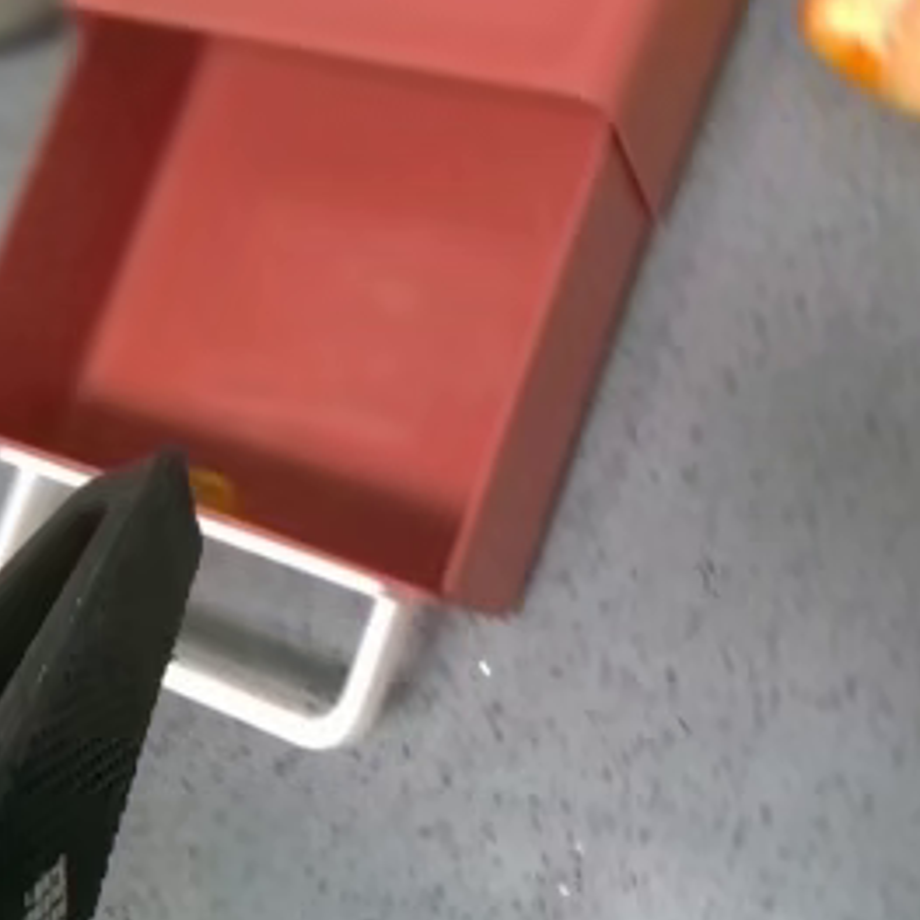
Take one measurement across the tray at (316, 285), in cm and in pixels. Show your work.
Actual size ≈ 20.5 cm
Opposite edges: (45, 140), (609, 349)
Size in the image = √((609 − 45)² + (349 − 140)²) = 601 px
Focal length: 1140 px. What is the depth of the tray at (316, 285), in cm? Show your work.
Distance = focal length × actual size / size in the image = 1140 × 20.5 / 601 = 38.9 cm
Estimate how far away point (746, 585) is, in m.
0.343
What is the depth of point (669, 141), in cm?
34.9
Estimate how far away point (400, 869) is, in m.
0.359
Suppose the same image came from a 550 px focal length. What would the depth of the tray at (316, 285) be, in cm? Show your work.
Distance = focal length × actual size / size in the image = 550 × 20.5 / 601 = 18.8 cm
